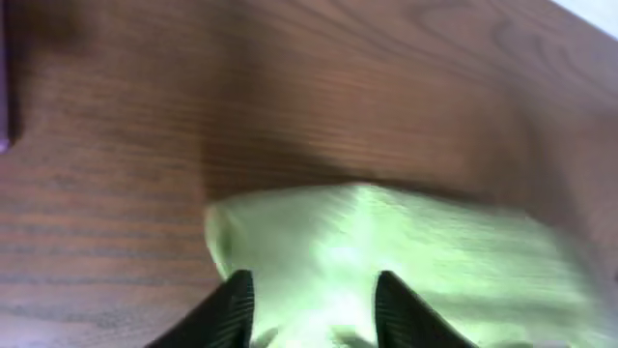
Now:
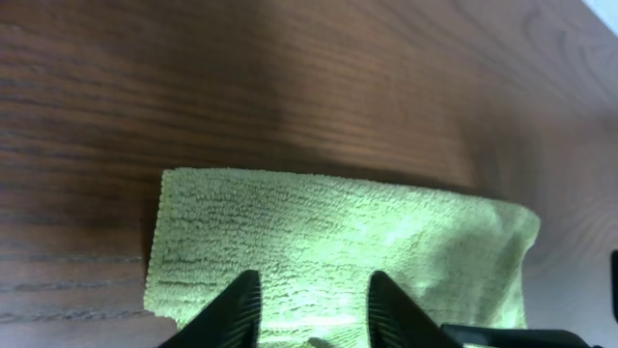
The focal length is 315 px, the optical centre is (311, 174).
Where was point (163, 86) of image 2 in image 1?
[198, 106]
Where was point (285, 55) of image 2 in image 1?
[281, 79]
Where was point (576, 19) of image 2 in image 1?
[555, 25]
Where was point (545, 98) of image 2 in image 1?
[525, 97]
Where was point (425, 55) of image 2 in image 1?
[398, 69]
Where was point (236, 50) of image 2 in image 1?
[245, 79]
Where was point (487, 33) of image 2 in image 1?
[457, 46]
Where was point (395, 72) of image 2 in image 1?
[372, 85]
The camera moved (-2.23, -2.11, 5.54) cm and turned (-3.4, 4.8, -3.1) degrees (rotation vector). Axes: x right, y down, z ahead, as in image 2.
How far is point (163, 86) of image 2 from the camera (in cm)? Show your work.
Match in image 1: (198, 106)
Lens distortion: small
Without the rotation = (198, 106) rotated by (3.4, -4.8, 3.1) degrees = (170, 76)
Disparity in y = 76 - 86 = -10 px
Pixels from centre = 76 - 174 = -98 px
Depth = (focal length * move down - pixels from centre * move ahead) / disparity = (315 * (-2.11) - (-98) * 5.54) / (-10) = (-664.65 - (-542.92)) / (-10) = -121.73 / (-10) = 12.2 cm
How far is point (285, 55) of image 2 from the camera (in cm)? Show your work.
Match in image 1: (281, 79)
Lens distortion: small
Without the rotation = (281, 79) rotated by (3.4, -4.8, 3.1) degrees = (259, 55)
Disparity in x = 259 - 285 = -26 px
Pixels from centre = 259 - 311 = -52 px
Depth = (focal length * move right - pixels from centre * move ahead) / disparity = (315 * (-2.23) - (-52) * 5.54) / (-26) = (-702.45 - (-288.08)) / (-26) = -414.37 / (-26) = 15.9 cm
